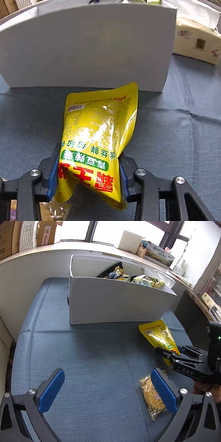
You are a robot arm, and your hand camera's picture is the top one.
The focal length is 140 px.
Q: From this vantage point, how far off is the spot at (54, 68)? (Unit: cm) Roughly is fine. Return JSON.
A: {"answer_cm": 17}
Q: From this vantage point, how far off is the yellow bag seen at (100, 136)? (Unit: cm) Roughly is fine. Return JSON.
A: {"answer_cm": 11}
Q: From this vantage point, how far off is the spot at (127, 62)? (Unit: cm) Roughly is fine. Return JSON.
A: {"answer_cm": 15}
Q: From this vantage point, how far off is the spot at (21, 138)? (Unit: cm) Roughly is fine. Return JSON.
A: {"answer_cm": 15}
